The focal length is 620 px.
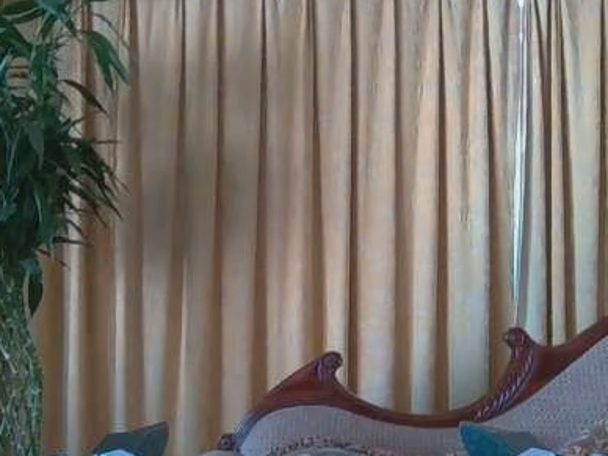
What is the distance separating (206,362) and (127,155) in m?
0.896

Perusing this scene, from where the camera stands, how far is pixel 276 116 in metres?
2.515

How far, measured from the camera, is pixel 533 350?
1.859 meters

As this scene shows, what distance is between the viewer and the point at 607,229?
2439mm

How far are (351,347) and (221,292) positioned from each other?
561 mm

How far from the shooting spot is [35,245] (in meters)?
1.837

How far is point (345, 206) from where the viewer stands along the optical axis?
2.454m

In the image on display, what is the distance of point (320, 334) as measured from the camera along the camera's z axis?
2419 millimetres

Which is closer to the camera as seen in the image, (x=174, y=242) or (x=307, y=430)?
(x=307, y=430)

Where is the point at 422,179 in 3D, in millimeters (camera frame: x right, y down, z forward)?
(458, -184, 2446)

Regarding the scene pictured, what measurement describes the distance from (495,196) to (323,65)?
85.1 cm

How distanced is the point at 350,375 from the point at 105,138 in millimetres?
1369

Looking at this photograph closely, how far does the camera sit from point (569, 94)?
2487mm

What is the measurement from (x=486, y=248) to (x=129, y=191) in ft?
4.686

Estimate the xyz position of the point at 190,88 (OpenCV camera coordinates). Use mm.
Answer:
(-459, -557, 2540)

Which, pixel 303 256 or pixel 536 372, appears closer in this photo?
pixel 536 372

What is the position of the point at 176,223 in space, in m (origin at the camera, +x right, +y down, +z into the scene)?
(-0.515, -0.017, 2.487)

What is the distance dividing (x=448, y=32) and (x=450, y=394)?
4.638ft

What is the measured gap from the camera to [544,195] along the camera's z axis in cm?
243.1

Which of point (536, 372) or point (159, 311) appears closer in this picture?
point (536, 372)

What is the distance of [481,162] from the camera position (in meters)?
2.435
